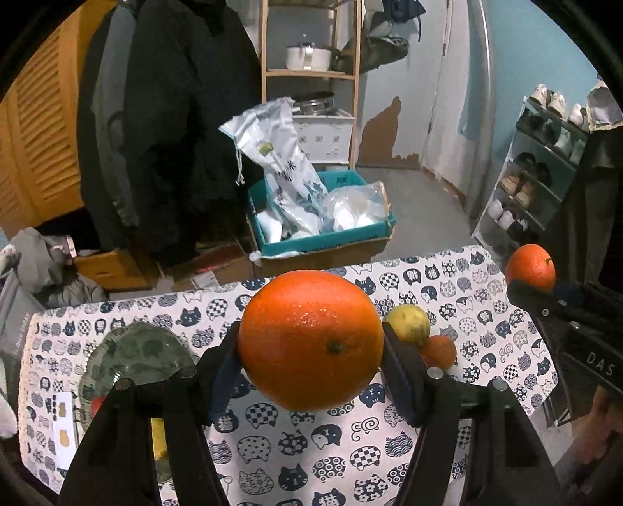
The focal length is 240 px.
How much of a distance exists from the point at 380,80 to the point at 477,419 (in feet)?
5.665

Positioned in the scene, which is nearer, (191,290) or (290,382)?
(290,382)

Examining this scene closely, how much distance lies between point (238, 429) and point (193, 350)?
0.139 meters

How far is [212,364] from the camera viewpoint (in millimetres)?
77

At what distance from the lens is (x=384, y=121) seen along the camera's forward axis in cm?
141.3

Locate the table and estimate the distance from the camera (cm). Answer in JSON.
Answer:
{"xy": [272, 447], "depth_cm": 22.0}

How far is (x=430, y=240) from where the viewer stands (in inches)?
43.82

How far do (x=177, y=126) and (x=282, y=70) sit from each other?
0.373 meters

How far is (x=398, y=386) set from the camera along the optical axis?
0.250 feet

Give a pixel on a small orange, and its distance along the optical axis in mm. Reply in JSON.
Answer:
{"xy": [440, 350], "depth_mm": 291}

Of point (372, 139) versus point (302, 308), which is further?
point (372, 139)

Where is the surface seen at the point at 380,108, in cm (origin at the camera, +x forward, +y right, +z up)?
(133.3, 48.3, 105.7)

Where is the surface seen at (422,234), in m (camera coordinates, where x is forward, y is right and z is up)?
(1.142, 0.586, 0.147)

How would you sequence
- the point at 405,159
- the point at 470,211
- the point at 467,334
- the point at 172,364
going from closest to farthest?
the point at 172,364 → the point at 467,334 → the point at 470,211 → the point at 405,159

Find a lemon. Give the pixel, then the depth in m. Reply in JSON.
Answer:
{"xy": [409, 325], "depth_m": 0.312}

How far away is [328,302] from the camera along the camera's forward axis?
88mm

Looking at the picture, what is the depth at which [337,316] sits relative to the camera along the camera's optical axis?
86 millimetres

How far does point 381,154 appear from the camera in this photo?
161.3 centimetres

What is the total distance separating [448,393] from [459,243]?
1.313 meters

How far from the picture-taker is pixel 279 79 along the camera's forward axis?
73.0 centimetres
